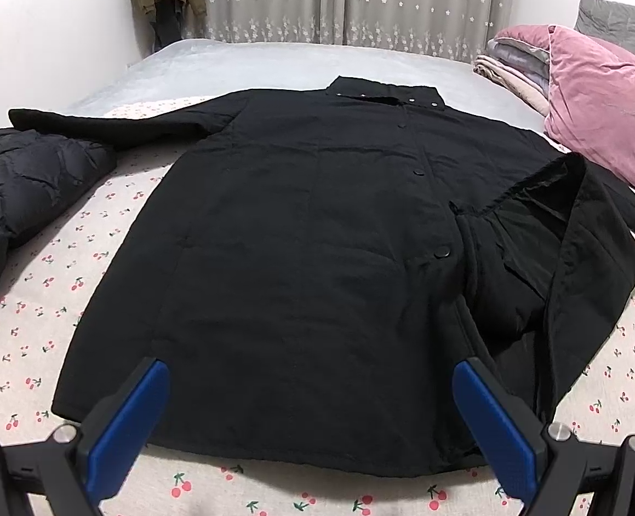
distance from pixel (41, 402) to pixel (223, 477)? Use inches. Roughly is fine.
The distance is about 6in.
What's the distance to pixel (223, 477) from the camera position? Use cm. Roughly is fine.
About 16cm.
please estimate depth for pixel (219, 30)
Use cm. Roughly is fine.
Its depth is about 201cm.
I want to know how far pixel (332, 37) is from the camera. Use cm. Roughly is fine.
204cm, roughly.
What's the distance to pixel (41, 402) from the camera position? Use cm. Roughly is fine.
About 18cm.
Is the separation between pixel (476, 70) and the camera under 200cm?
Yes
